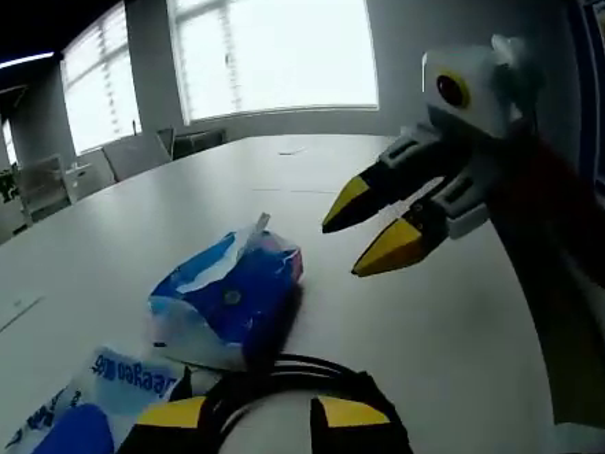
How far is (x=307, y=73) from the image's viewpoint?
2.033 meters

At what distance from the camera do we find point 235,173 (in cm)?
78.3

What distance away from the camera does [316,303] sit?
25.5cm

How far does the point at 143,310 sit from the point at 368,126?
202.3 cm

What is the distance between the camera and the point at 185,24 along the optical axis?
2128 mm

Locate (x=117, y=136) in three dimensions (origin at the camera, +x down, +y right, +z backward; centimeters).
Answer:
(-121.4, -224.4, -296.7)

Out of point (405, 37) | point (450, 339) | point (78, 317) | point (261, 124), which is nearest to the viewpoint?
point (450, 339)

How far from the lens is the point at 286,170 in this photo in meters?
0.754

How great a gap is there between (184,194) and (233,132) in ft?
6.463

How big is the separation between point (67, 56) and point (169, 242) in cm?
479.2

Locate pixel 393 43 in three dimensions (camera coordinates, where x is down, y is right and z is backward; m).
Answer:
(-1.282, 0.654, -1.650)

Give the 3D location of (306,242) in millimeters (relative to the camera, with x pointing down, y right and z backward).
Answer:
(19, 5, -367)

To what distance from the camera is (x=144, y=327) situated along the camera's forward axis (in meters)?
0.229

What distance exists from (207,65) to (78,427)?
2.789m

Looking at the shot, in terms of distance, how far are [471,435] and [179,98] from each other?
2.985 m

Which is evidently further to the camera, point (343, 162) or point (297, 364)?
point (343, 162)

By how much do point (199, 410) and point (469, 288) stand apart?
0.274 meters

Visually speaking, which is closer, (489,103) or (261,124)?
(489,103)

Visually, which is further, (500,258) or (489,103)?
(500,258)

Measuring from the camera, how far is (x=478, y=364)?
0.173m

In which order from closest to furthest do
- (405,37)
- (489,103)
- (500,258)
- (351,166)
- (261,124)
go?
(489,103)
(500,258)
(351,166)
(405,37)
(261,124)

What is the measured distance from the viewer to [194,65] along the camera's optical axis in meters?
2.308

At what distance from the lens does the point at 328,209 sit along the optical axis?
0.471m
